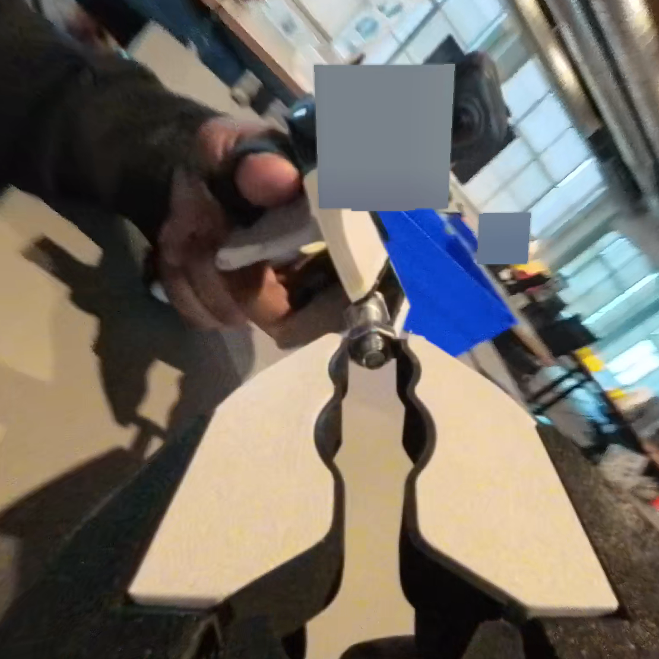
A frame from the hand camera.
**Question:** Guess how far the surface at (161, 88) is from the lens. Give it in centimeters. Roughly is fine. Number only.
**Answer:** 28

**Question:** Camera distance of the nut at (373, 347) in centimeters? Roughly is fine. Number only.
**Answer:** 14

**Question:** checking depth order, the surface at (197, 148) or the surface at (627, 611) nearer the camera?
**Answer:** surface at (627, 611)

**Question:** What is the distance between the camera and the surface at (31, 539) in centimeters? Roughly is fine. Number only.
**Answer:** 15

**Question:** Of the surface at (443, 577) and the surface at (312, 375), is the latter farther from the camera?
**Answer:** yes

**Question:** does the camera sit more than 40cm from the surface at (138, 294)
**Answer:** no

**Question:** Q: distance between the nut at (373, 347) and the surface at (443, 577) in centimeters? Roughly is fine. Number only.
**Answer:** 8

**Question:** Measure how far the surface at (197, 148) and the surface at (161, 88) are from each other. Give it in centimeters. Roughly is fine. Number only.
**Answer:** 7

